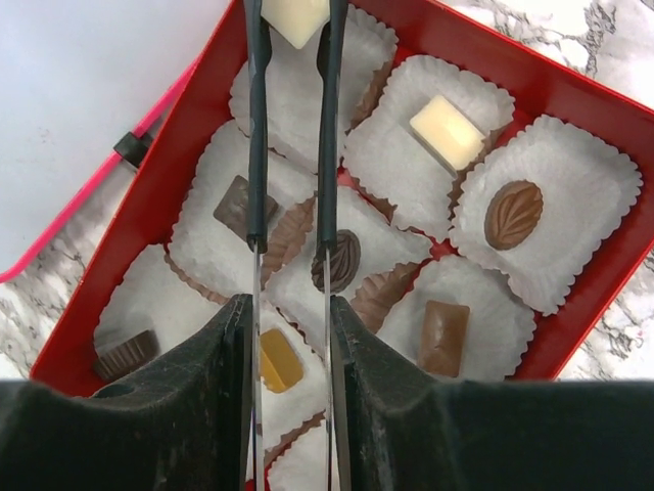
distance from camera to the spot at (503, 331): 22cm
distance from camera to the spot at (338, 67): 16cm
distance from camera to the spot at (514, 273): 21cm
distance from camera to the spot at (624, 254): 18cm
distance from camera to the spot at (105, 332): 25cm
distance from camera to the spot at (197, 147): 23cm
